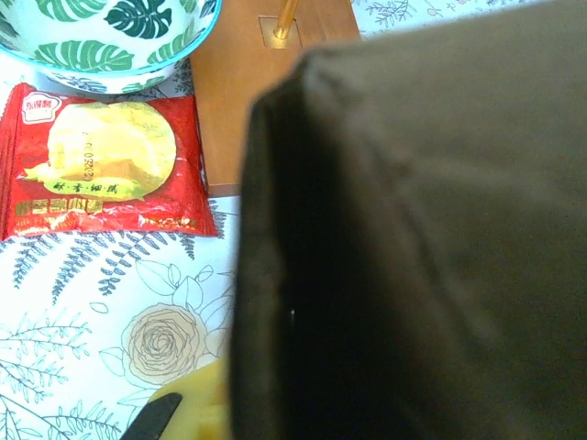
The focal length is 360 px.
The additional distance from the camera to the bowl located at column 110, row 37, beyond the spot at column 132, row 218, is 3 centimetres.
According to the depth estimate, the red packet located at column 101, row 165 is 18 centimetres from the camera.
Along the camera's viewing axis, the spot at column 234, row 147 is 20 centimetres out.
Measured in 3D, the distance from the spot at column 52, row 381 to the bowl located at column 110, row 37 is 19 centimetres.
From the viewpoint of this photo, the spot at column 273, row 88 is 22 centimetres away.
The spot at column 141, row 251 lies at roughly 19 centimetres from the camera.
